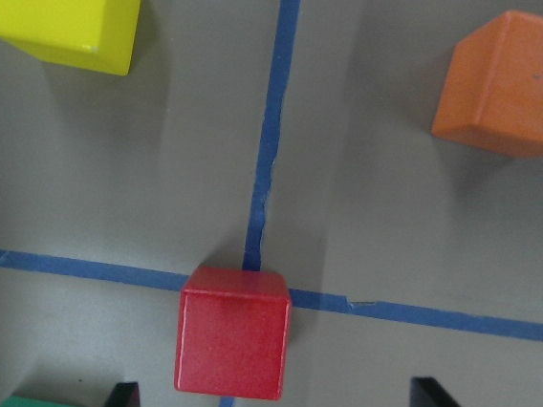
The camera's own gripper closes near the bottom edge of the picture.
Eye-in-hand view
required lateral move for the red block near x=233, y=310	left
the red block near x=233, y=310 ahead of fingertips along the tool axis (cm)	4
